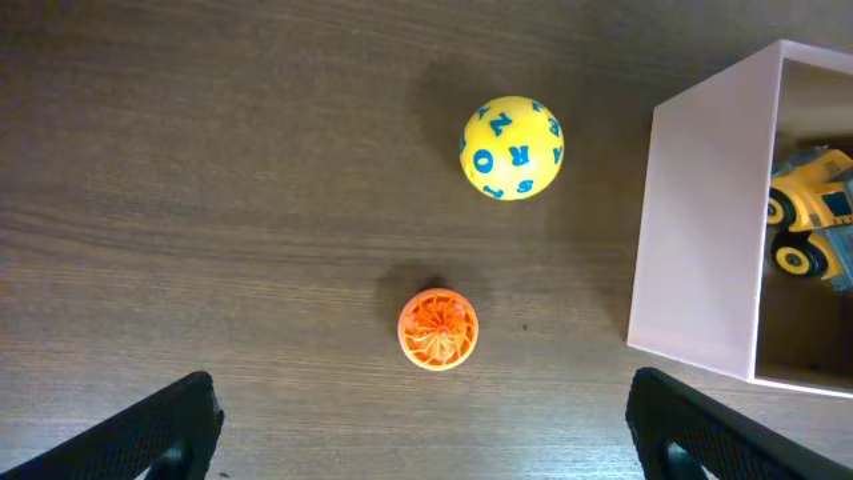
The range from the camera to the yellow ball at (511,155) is 25.3 cm.
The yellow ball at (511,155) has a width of 6.1 cm.
